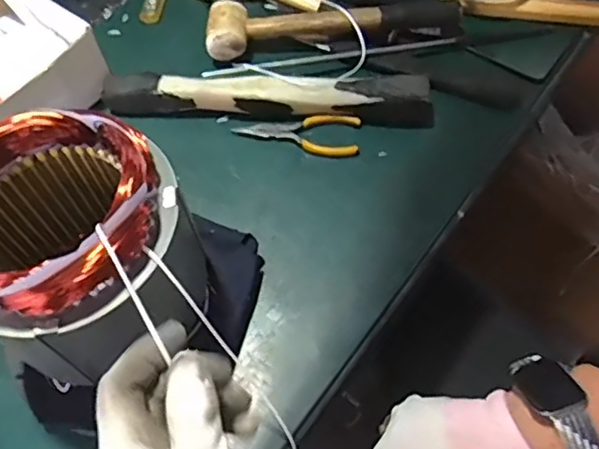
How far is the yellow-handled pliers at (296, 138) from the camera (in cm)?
57.1
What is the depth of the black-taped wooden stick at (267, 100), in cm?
58.2
